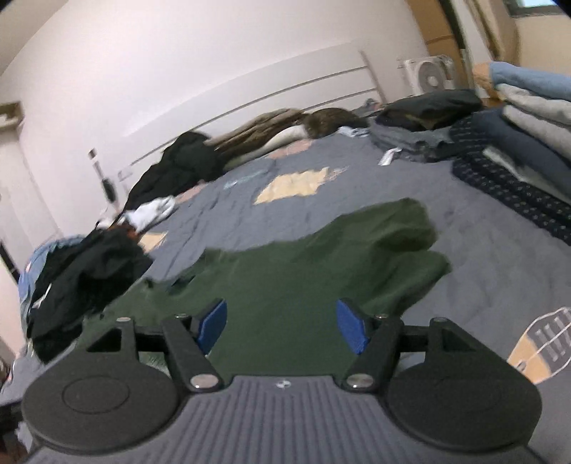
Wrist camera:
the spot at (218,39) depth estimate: 132 cm.
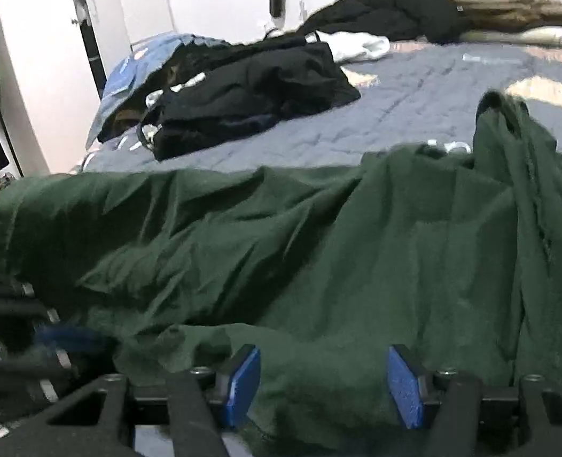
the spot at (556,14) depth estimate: 106 cm.
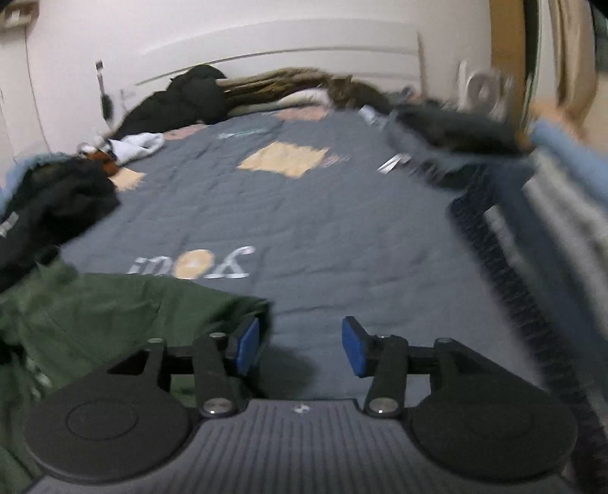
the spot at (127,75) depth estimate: 130 cm.
